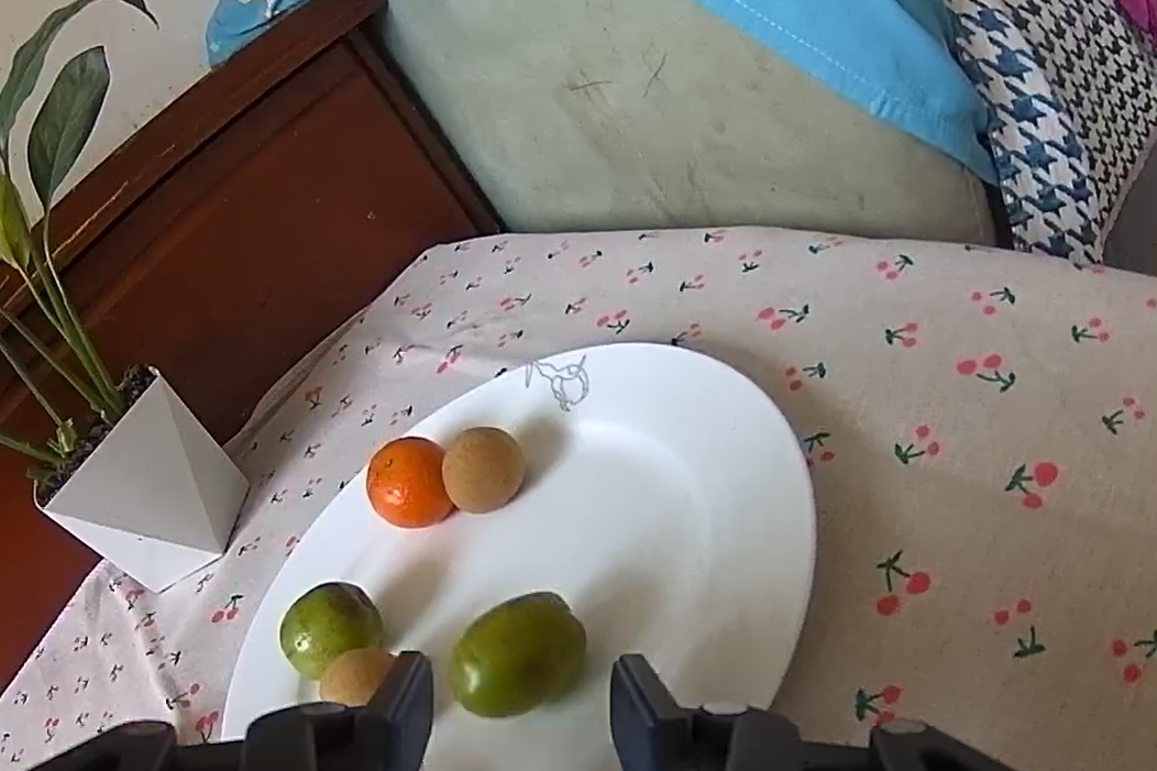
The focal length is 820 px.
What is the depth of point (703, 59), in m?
0.304
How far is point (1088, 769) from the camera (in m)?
0.124
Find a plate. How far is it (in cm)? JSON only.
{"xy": [702, 489], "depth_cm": 22.2}
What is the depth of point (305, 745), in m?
0.085
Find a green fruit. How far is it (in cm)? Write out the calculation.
Pixel: (517, 654)
Edges: (497, 605), (534, 709)
Size in pixels = √((534 − 497)² + (709 − 605)²) = 110 px
True size ≈ 2.8 cm
Distance from the camera = focal length × true size ÷ size in pixels = 820 × 2.8 ÷ 110 = 20.9 cm
